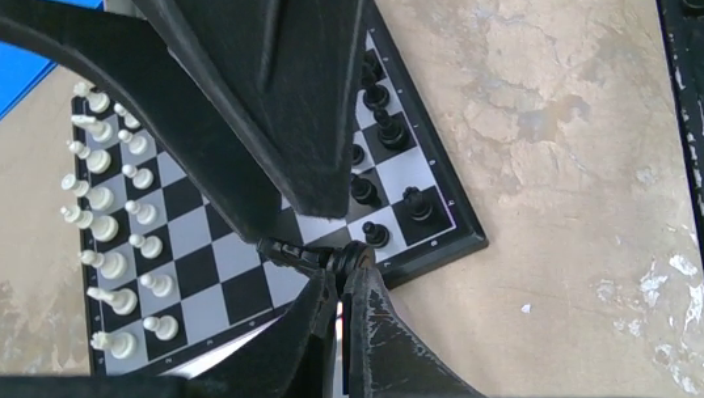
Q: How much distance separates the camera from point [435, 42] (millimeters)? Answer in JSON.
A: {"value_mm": 423}
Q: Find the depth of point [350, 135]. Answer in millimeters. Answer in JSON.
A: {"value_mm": 141}
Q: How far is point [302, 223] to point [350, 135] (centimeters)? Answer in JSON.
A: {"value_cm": 24.6}
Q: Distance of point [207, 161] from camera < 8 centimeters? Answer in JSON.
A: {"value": false}
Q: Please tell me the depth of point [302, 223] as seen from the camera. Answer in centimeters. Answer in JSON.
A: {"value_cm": 38.3}
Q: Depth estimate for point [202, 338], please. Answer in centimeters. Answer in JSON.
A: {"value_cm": 37.5}
